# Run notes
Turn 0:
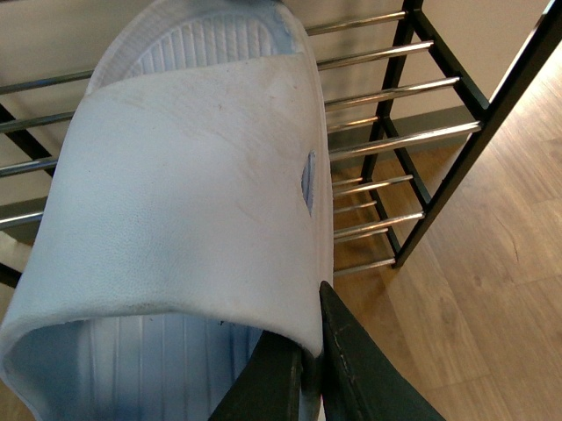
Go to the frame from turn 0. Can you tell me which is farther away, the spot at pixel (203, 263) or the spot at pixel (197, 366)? spot at pixel (197, 366)
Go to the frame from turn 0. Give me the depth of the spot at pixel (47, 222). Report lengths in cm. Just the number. 8.1
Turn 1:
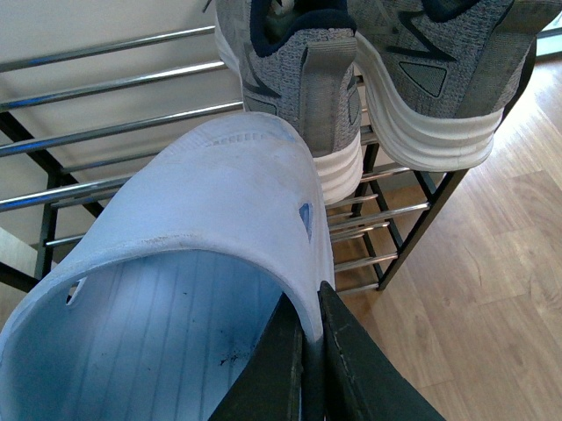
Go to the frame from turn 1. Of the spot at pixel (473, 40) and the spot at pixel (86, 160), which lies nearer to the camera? spot at pixel (473, 40)
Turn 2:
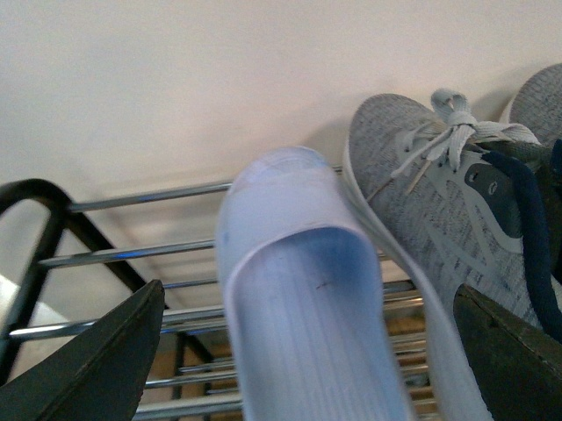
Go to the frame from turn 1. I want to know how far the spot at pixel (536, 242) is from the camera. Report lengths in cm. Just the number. 75.6
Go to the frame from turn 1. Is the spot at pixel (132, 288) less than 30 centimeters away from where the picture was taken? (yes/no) Yes.
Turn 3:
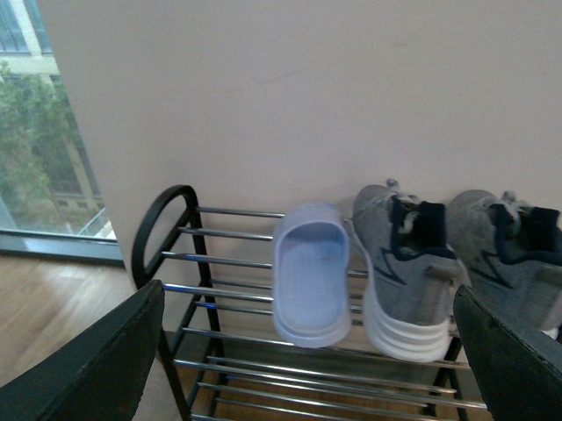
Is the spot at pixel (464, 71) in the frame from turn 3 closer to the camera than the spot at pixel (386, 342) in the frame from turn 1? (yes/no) Yes.
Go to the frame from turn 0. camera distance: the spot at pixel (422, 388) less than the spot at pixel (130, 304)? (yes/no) No.
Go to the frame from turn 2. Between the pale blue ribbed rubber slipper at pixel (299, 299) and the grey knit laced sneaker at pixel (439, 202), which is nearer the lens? grey knit laced sneaker
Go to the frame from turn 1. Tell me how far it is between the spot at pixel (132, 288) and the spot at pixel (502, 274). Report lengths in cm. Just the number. 77.9
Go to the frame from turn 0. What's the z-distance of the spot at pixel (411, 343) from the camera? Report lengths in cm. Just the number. 58.3
